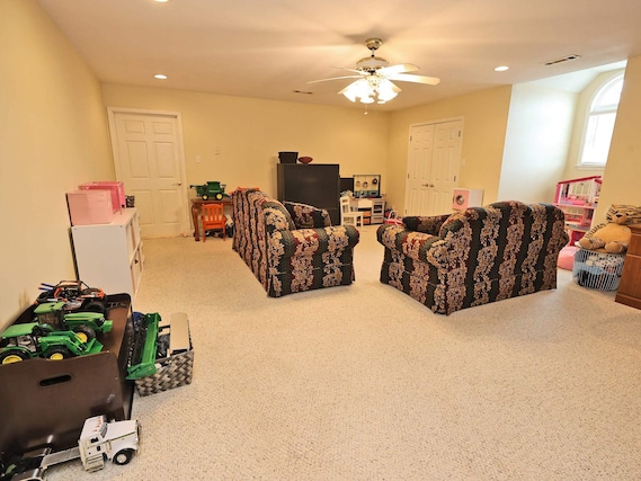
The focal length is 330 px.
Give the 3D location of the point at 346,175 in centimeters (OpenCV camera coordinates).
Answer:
(56, -141, 702)

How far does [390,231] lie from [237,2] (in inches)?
89.9

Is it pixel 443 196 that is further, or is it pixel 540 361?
pixel 443 196

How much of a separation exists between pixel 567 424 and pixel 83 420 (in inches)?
92.1

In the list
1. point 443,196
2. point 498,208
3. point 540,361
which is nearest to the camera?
point 540,361

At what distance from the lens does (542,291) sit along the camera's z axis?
3.37 metres

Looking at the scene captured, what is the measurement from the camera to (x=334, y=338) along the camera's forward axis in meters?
2.45

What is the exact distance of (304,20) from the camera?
8.63ft

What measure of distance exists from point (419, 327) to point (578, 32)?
2874mm

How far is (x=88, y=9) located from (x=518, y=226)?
154 inches

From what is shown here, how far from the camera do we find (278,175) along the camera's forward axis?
611 centimetres

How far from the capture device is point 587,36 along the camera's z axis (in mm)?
2892

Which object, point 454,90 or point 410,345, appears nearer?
point 410,345

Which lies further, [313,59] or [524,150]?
[524,150]

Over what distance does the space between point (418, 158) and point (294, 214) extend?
4.00 m

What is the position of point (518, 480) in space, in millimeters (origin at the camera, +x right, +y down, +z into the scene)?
(828, 1002, 1357)

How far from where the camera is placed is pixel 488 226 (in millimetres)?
2750

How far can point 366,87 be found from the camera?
125 inches

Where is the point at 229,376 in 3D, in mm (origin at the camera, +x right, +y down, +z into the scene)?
(-561, 839, 2009)

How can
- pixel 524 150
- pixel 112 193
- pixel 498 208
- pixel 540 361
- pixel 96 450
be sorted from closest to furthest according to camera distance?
pixel 96 450 < pixel 540 361 < pixel 498 208 < pixel 112 193 < pixel 524 150

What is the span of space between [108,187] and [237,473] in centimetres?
303

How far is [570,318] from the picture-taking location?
9.16ft

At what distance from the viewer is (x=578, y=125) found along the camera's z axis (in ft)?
17.6
